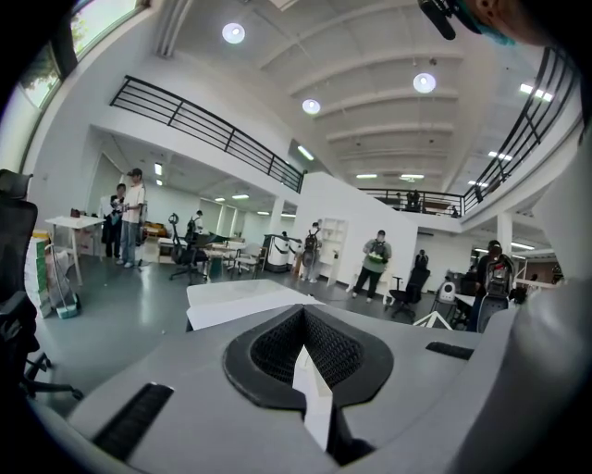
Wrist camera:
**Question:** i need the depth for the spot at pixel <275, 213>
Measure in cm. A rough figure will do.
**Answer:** 446 centimeters

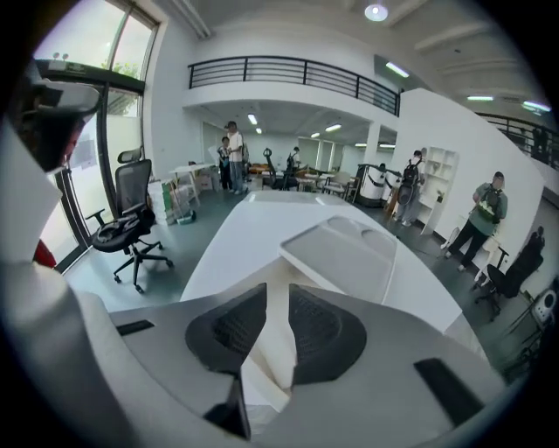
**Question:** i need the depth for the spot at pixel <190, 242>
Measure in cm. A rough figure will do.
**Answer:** 150 centimeters

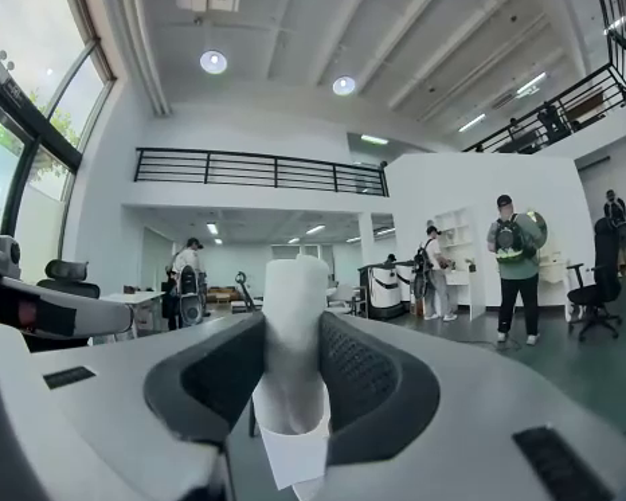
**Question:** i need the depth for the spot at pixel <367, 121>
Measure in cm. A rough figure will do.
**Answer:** 517 centimeters

